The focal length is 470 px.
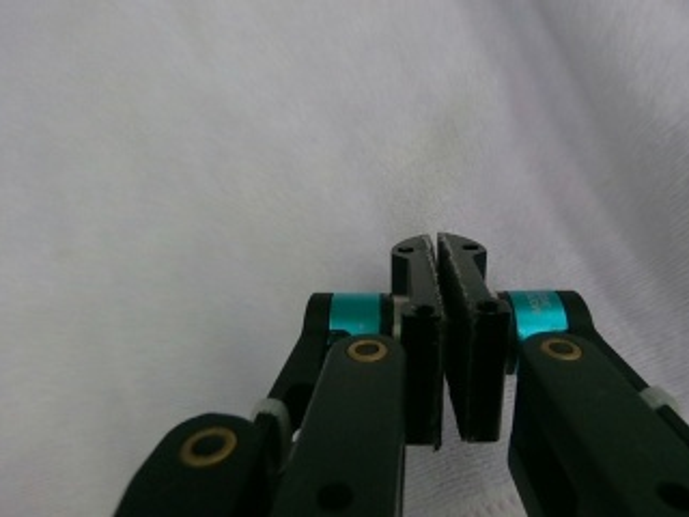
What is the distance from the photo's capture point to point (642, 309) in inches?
5.25

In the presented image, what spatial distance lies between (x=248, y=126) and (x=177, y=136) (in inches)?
1.12

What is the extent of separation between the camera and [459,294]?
88mm

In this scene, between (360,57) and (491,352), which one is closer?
(491,352)

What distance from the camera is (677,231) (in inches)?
5.22

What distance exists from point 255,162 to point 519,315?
12.4cm

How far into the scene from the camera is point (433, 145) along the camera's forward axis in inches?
6.58

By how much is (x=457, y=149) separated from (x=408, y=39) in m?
0.049

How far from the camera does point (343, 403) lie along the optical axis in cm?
6.1

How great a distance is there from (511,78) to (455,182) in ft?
0.148

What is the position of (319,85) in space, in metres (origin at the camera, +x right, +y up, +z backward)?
(-0.009, 0.067, -0.181)

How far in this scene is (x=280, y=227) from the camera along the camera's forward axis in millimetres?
168

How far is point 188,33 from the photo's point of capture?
200mm

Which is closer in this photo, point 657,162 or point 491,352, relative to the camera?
point 491,352

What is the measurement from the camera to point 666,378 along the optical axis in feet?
0.416

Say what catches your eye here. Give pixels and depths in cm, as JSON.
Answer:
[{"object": "cloth", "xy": [197, 162], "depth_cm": 18.3}]

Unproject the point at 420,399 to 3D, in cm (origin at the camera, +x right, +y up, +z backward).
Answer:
(1.4, -2.5, -8.4)

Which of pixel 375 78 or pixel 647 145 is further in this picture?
pixel 375 78
